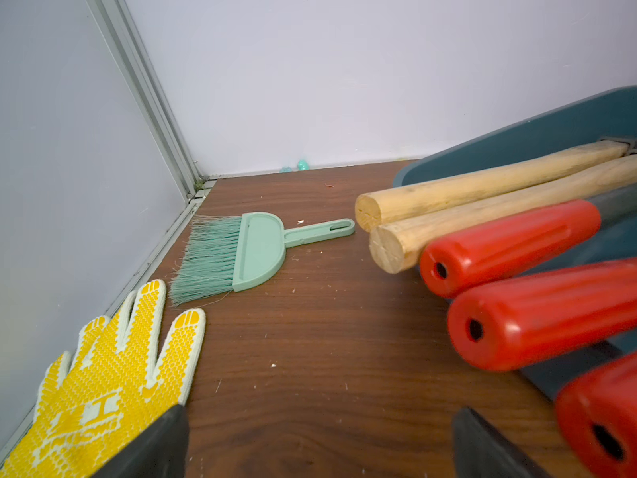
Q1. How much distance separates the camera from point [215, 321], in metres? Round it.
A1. about 0.24 m

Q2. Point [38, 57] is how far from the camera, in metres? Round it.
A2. about 0.27 m

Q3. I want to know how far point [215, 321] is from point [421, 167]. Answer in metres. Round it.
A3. about 0.22 m

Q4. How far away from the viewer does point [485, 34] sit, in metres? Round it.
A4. about 0.36 m

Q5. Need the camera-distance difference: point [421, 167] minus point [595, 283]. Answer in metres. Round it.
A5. about 0.15 m

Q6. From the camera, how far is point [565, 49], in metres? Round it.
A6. about 0.36 m

